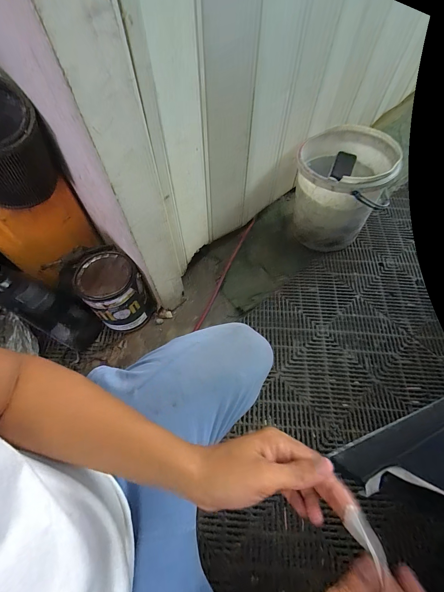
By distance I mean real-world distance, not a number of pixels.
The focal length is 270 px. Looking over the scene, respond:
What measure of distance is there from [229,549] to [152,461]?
0.526 meters

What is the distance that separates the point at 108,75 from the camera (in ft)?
1.134

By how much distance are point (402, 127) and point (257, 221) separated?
106.5 centimetres

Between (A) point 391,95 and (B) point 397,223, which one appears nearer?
(B) point 397,223

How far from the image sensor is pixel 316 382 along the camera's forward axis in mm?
788

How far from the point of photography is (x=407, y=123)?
1422mm

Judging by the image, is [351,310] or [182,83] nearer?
[182,83]

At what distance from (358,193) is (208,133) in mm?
451

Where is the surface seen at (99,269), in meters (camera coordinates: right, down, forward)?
(-0.336, -0.072, 0.737)

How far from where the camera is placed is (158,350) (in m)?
0.491

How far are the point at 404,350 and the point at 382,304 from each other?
162 millimetres

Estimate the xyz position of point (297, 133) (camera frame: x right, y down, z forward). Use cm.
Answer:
(23.9, -51.1, 84.7)

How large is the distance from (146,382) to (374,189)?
0.777 metres

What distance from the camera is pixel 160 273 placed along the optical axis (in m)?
0.720

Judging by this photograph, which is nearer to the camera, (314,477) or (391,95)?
(314,477)

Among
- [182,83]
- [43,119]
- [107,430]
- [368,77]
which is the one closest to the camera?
[107,430]

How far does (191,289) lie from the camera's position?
3.170 feet

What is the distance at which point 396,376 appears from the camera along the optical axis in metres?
0.788

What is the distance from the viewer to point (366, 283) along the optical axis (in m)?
0.954

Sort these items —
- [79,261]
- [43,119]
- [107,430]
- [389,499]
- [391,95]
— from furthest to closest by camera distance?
[391,95], [79,261], [389,499], [43,119], [107,430]

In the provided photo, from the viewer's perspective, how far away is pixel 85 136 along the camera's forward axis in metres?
0.396

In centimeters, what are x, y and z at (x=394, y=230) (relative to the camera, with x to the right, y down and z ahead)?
(67.6, -25.8, 105.7)

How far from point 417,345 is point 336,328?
0.805ft
